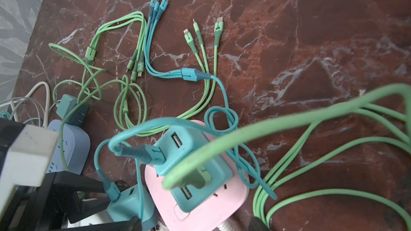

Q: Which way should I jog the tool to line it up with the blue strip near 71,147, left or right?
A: Left.
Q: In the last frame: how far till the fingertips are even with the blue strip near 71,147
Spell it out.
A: One hundred sixty-three millimetres.
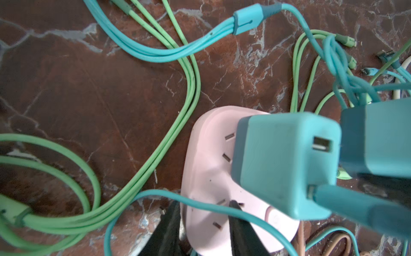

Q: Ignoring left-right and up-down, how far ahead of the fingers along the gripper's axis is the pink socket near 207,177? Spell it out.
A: Nine millimetres.
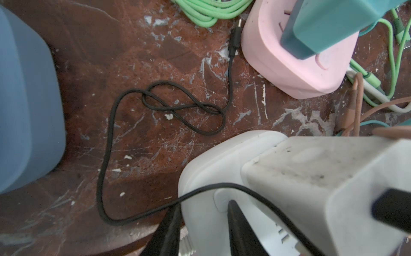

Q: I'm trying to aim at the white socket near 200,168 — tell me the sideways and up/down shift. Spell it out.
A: Two millimetres left and twenty-three millimetres up.
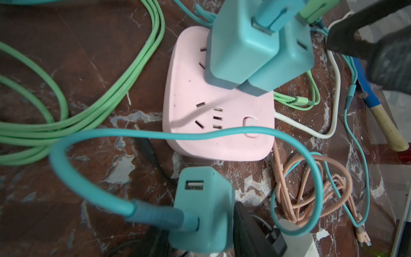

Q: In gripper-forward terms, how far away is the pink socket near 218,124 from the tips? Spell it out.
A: Thirty-five millimetres.
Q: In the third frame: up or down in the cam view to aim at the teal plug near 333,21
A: Up.
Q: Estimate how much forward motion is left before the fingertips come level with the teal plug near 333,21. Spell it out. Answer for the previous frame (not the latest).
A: Thirty-three millimetres.
